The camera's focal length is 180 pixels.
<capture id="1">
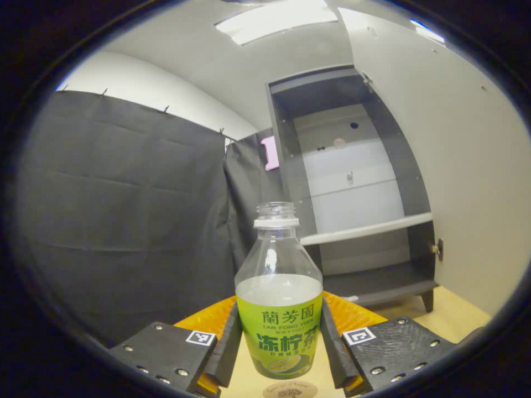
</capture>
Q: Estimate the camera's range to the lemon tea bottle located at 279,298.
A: Approx. 87 mm
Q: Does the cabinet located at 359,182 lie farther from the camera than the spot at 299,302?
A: Yep
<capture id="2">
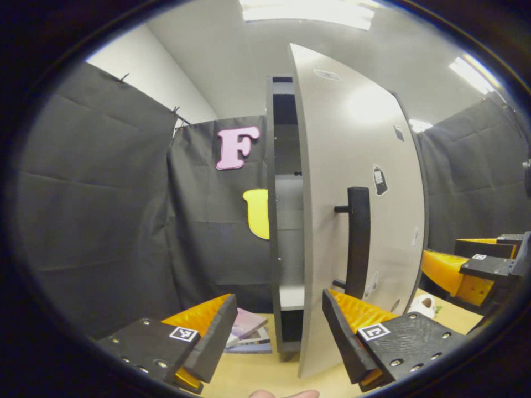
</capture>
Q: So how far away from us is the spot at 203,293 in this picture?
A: Approx. 787 mm
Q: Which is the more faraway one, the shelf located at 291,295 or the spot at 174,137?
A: The spot at 174,137
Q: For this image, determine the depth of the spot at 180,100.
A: Approx. 1236 mm
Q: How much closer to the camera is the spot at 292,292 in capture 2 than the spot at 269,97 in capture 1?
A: 135 mm
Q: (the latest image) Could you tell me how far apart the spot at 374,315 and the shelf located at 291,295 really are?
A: Approx. 325 mm
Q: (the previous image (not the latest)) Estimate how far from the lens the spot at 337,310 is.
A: Approx. 93 mm
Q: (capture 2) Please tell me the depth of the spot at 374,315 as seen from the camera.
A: Approx. 75 mm
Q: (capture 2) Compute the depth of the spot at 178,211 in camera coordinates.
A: Approx. 891 mm
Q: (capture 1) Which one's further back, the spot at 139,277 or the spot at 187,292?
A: The spot at 187,292
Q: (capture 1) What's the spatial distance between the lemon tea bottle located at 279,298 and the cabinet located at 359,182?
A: Approx. 619 mm
